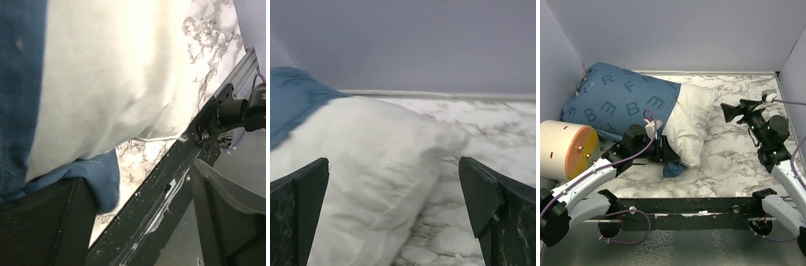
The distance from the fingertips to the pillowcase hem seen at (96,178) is 0.038 m.
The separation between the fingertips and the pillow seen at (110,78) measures 0.084 m.
